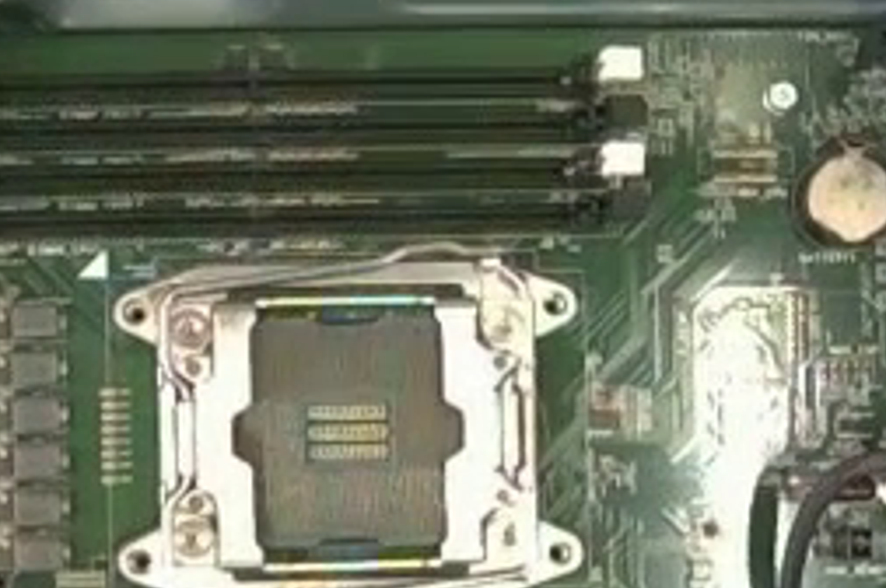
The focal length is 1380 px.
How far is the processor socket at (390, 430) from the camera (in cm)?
31.2
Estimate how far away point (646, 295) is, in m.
0.32
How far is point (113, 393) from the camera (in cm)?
31.4
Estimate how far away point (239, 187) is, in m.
0.31
